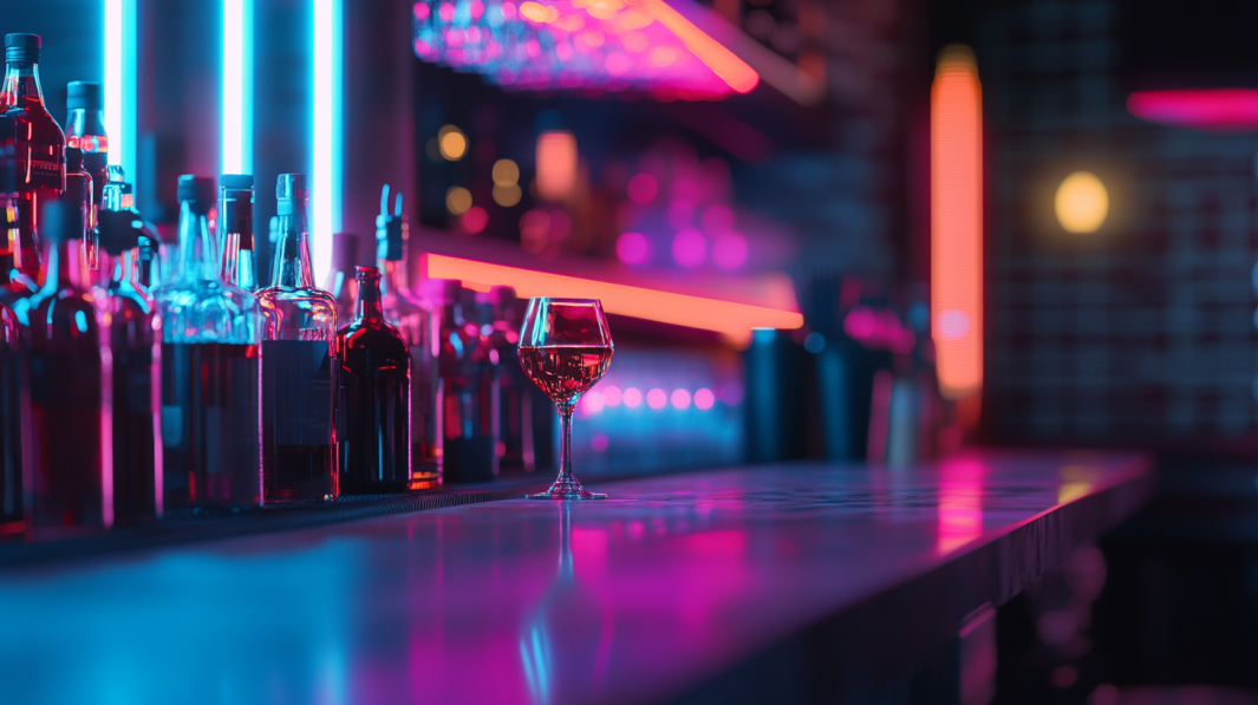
Prompt: Please report the distance between the lens and the bottle with red liquid at x=131, y=363.
Response: The camera is 149 centimetres from the bottle with red liquid at x=131, y=363.

Prompt: How much length does the wine glass have?
Response: Approximately 19 centimetres.

Prompt: Is the bottle label at x=297, y=392 or the orange cylindrical light at x=956, y=223 the larger object?
Response: my pick is the orange cylindrical light

Prompt: Depth to the orange neon light strip at x=618, y=295, please.
Response: It's about 298 centimetres away.

Prompt: Give me the width of the dark brown bottle at x=373, y=397, please.
Response: Roughly 7 centimetres.

